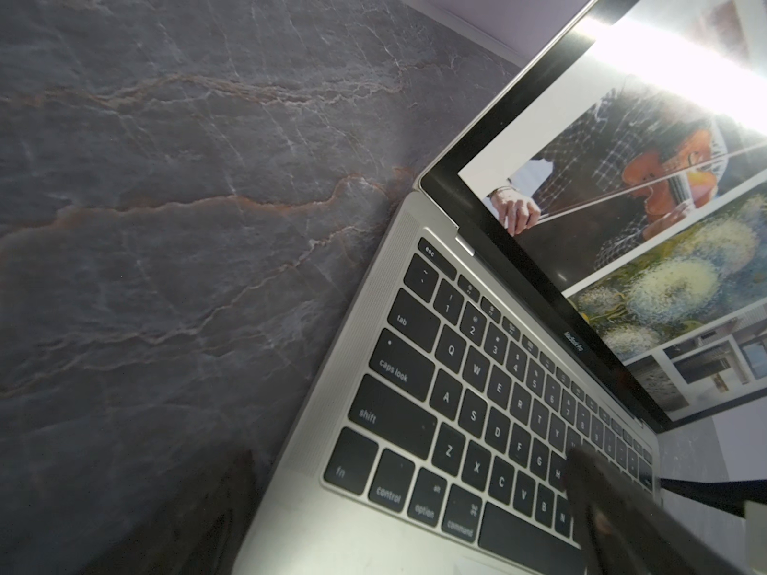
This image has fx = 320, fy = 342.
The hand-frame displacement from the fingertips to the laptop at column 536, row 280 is 3.1 in to the right, 0.2 in up and 4.2 in forward.
